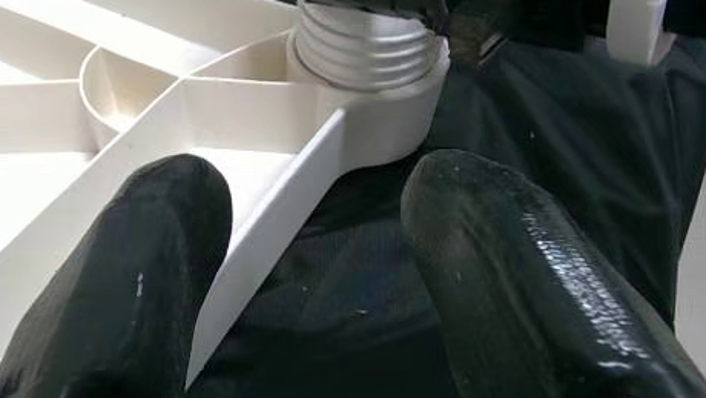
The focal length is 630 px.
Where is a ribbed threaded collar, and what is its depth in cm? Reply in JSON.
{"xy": [369, 53], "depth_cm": 18.8}
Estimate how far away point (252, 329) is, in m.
0.182
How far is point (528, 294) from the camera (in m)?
0.064
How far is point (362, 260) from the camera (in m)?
0.201
